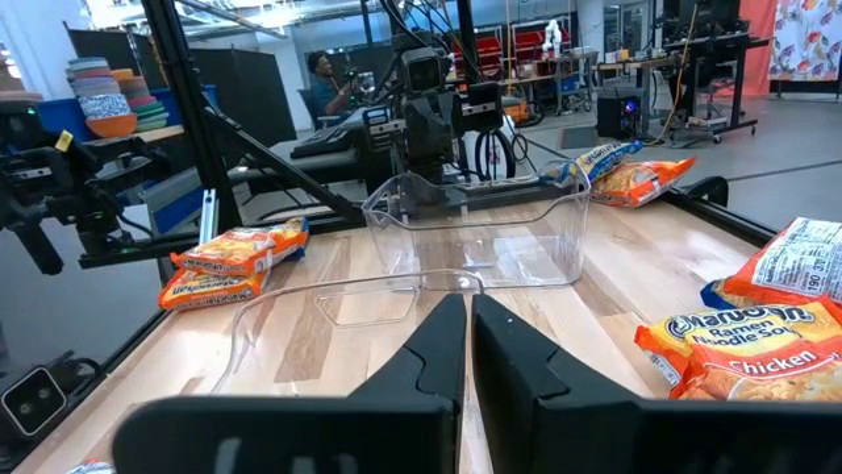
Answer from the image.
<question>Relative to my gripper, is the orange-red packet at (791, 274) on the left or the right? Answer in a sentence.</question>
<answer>I'd say right.</answer>
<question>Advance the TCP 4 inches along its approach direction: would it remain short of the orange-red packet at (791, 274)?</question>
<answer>yes</answer>
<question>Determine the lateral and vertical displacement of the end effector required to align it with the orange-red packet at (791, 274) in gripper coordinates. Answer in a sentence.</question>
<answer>It's 10.4 inches right and 3.3 inches down.</answer>
